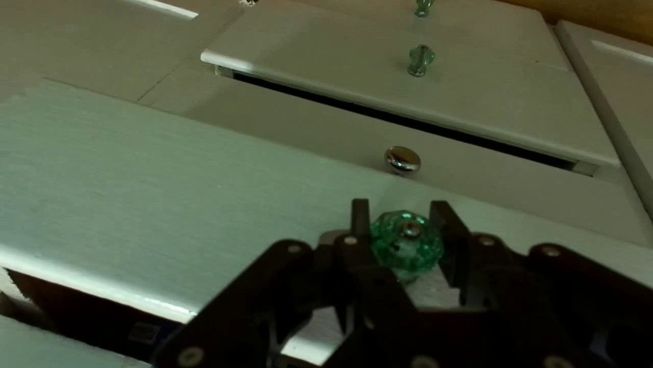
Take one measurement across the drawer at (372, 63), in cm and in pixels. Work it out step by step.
Actual size ~ 44.6 cm
Edge pixels: (230, 26), (600, 123)
Size in pixels = sqrt((600 - 230)**2 + (123 - 26)**2) = 383 px
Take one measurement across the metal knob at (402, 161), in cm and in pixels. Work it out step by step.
Actual size ~ 2.8 cm
Edge pixels: (385, 161), (420, 161)
Size in pixels = 420 - 385 = 35 px
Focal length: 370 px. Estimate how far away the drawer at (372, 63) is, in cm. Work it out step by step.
Depth = focal length * actual size / size in pixels = 370 * 44.6 / 383 = 43.1 cm
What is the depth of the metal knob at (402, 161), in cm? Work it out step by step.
Depth = focal length * actual size / size in pixels = 370 * 2.8 / 35 = 29.6 cm
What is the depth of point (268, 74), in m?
0.40
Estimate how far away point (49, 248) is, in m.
0.15
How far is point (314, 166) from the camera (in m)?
0.20
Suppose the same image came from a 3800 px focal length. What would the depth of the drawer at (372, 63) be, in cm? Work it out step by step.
Depth = focal length * actual size / size in pixels = 3800 * 44.6 / 383 = 442.5 cm
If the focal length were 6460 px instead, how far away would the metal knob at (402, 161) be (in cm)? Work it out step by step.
Depth = focal length * actual size / size in pixels = 6460 * 2.8 / 35 = 516.8 cm
